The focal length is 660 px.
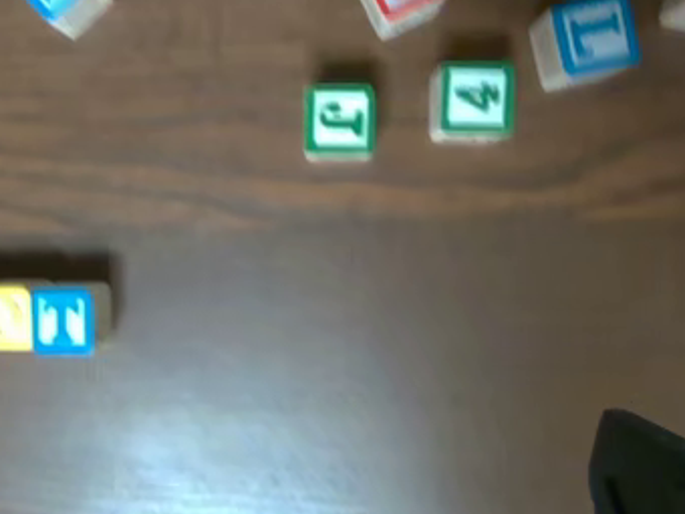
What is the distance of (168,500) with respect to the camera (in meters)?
0.330

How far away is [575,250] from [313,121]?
0.453ft

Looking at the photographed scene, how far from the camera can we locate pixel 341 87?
0.950ft

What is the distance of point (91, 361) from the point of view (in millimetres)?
325

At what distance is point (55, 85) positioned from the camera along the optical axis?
0.315 metres

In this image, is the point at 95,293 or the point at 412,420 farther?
the point at 412,420

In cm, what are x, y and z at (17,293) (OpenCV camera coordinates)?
(-15.4, 1.7, 29.1)

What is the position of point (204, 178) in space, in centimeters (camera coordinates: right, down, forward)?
(-6.9, -3.9, 32.0)

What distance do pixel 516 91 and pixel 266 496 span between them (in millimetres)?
232

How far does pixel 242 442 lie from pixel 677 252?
0.737 ft

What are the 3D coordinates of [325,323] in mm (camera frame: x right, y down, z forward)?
(-10, 33, 326)

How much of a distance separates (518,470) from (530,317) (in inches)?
2.94

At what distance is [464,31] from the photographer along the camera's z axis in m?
0.319

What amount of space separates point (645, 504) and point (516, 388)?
246 millimetres

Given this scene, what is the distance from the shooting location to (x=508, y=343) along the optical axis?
0.329 metres

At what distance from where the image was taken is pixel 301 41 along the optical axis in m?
0.317

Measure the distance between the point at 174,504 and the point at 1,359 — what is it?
0.119 metres

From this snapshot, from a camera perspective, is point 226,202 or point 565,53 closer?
point 565,53

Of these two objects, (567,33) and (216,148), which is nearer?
(567,33)

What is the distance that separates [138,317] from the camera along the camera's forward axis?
324 mm

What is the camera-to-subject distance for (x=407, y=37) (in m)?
0.318
